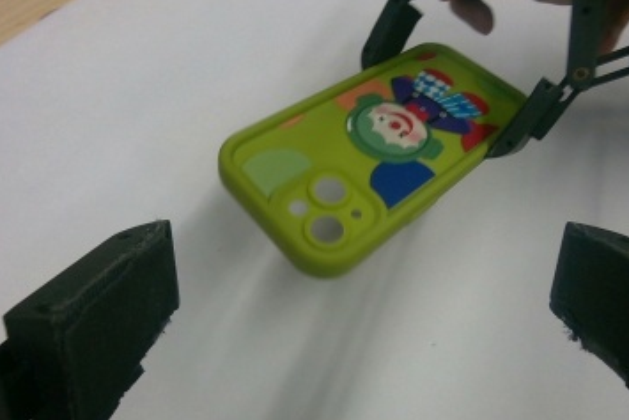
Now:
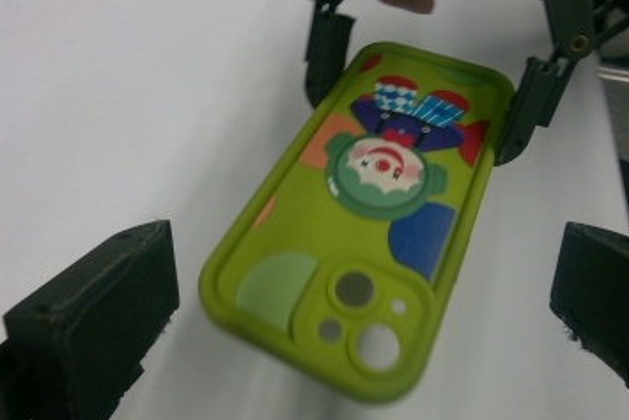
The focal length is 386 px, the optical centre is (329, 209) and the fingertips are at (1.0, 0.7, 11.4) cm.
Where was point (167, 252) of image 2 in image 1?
[337, 230]
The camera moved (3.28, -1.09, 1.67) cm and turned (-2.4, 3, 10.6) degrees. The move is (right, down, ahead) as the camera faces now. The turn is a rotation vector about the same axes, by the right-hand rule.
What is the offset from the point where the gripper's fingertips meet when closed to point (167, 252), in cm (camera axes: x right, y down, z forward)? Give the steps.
In image 1: (337, 230)
Lens distortion: small
Without the rotation = (337, 230) rotated by (2.4, -3, -10.6) degrees = (319, 214)
Shift in x = 319 − 167 = 152 px
Pixels from centre = 319 − 329 = -10 px
Depth = (focal length × move right − pixels from centre × move ahead) / shift = (386 × 3.28 − (-10) × 1.67) / 152 = (1266.08 − (-16.7)) / 152 = 1282.78 / 152 = 8.4 cm
Right of the camera = (x − centre x) × depth / focal length = (167 − 329) × 8.4 / 386 = -3.5 cm
Down from the camera = (y − centre y) × depth / focal length = (252 − 209) × 8.4 / 386 = 0.9 cm
Offset = (right, down, depth) − fingertips = (-3.5, 0.9, 8.4) − (1.0, 0.7, 11.4) = (-4.5, 0.2, -3.0) cm
Would the fingertips close on that exact spot? maybe
